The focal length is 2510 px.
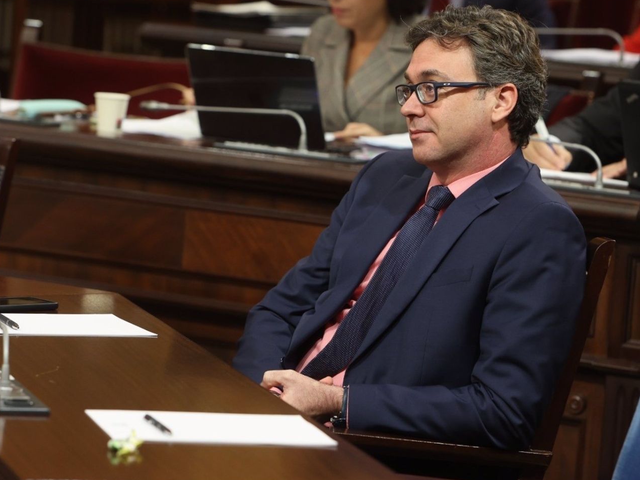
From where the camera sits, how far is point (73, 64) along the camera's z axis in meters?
8.82

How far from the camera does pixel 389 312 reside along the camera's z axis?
4.09 m

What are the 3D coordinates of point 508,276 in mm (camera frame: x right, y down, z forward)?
(294, 56, 3906)

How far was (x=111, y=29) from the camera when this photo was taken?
577 inches

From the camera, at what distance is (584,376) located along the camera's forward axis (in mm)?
5418

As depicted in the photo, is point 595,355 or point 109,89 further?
point 109,89

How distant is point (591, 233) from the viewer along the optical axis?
545 cm

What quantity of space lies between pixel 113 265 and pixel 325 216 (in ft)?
2.34

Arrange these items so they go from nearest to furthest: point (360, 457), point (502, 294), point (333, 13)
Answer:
point (360, 457)
point (502, 294)
point (333, 13)

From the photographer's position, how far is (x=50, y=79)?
29.2 ft

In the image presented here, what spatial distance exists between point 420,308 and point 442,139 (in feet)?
1.03

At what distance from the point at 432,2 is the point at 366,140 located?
18.1ft

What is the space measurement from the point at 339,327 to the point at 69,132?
7.25 ft

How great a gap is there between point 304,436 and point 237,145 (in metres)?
3.33

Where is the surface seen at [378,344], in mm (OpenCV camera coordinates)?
(97, 172, 4129)

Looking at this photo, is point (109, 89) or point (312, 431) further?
point (109, 89)

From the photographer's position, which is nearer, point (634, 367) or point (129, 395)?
point (129, 395)

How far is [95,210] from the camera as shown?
6348 millimetres

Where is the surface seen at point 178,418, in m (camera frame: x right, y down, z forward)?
(-0.17, 0.21, 2.94)

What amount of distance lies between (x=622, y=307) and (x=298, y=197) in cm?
95

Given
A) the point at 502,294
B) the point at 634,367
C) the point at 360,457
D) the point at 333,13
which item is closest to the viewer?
the point at 360,457

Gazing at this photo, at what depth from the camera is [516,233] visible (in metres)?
3.96

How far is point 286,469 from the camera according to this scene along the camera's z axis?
2691mm
